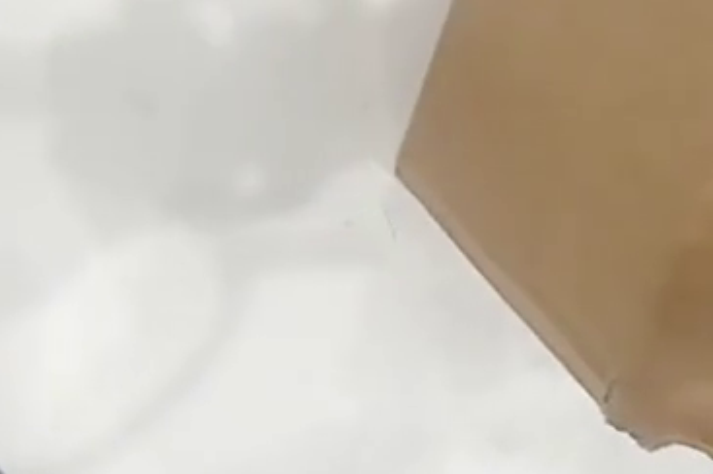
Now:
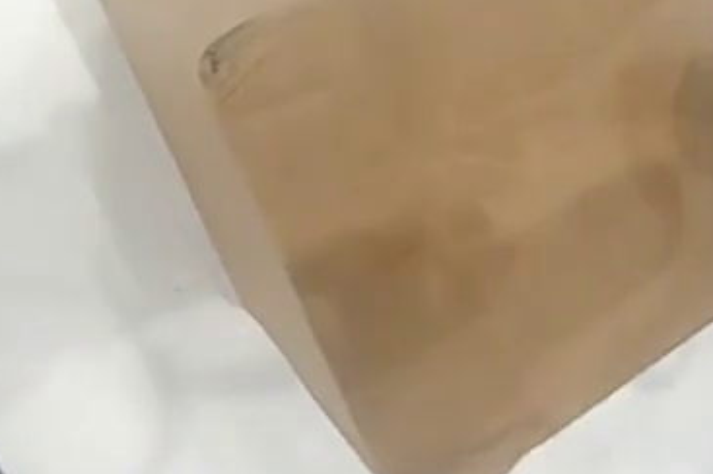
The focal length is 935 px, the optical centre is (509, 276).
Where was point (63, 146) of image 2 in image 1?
[264, 66]
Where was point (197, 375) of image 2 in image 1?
[344, 310]
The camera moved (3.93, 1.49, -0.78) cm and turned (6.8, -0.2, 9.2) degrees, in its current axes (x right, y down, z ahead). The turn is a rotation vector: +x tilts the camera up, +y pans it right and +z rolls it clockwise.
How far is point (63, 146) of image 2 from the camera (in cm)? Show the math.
Same point in image 1: (264, 66)
Lens distortion: too large to triangulate
Depth by eye ≈ 17.9 cm
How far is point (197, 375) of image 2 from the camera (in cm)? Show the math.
Same point in image 1: (344, 310)
Lens distortion: small
With the camera's turn undone = (344, 310) rotated by (-6.8, 0.2, -9.2) degrees = (362, 448)
Shift in x = 362 − 197 = 165 px
Pixels from centre = 362 − 509 = -147 px
Depth = (focal length × move right − pixels from centre × move ahead) / shift = (935 × 3.93 − (-147) × (-0.78)) / 165 = (3674.55 − 114.66) / 165 = 3559.89 / 165 = 21.6 cm
